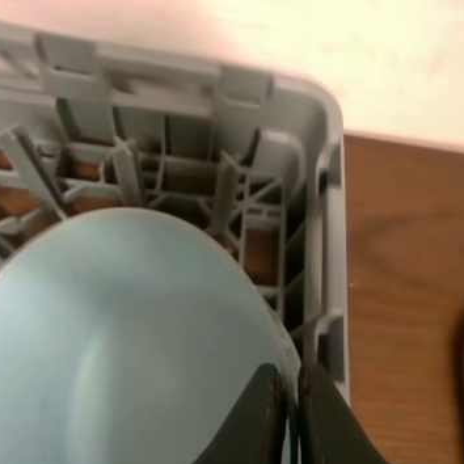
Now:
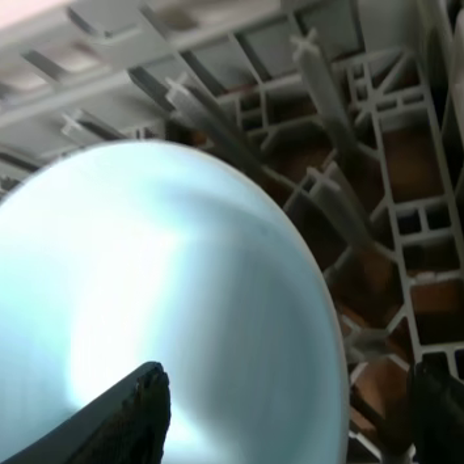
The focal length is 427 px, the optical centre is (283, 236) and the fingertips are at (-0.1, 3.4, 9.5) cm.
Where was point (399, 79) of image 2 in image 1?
[267, 194]
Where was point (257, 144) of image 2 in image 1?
[147, 202]
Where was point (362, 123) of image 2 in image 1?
[234, 216]
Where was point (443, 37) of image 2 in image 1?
[310, 188]
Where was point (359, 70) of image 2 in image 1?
[242, 177]
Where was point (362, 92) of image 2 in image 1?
[240, 194]
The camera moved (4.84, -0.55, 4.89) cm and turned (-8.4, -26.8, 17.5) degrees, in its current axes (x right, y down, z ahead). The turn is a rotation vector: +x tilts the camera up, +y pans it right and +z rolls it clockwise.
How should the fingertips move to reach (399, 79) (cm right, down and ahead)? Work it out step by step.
Same point in image 1: (267, 194)
Lens distortion: small
Without the rotation = (267, 194) rotated by (8.4, 26.8, -17.5) degrees = (454, 97)
Shift in x = 454 - 399 = 55 px
Pixels from centre = 454 - 283 = 171 px
Depth = (focal length * move right - pixels from centre * move ahead) / shift = (427 * 4.84 - 171 * 4.89) / 55 = (2066.68 - 836.19) / 55 = 1230.49 / 55 = 22.4 cm
Right of the camera = (x - centre x) * depth / focal length = (399 - 283) * 22.4 / 427 = 6.1 cm
Down from the camera = (y - centre y) * depth / focal length = (79 - 236) * 22.4 / 427 = -8.2 cm
Offset = (right, down, depth) - fingertips = (6.1, -8.2, 22.4) - (-0.1, 3.4, 9.5) = (6.2, -11.6, 12.9) cm
Would the fingertips close on that exact spot? no
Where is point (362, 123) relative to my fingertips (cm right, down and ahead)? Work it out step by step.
Same point in image 1: (234, 216)
Lens distortion: small
Without the rotation = (234, 216) rotated by (8.4, 26.8, -17.5) degrees = (424, 134)
Shift in x = 424 - 362 = 62 px
Pixels from centre = 424 - 283 = 141 px
Depth = (focal length * move right - pixels from centre * move ahead) / shift = (427 * 4.84 - 141 * 4.89) / 62 = (2066.68 - 689.49) / 62 = 1377.19 / 62 = 22.2 cm
Right of the camera = (x - centre x) * depth / focal length = (362 - 283) * 22.2 / 427 = 4.1 cm
Down from the camera = (y - centre y) * depth / focal length = (123 - 236) * 22.2 / 427 = -5.9 cm
Offset = (right, down, depth) - fingertips = (4.1, -5.9, 22.2) - (-0.1, 3.4, 9.5) = (4.2, -9.3, 12.7) cm
Would the fingertips close on that exact spot? no
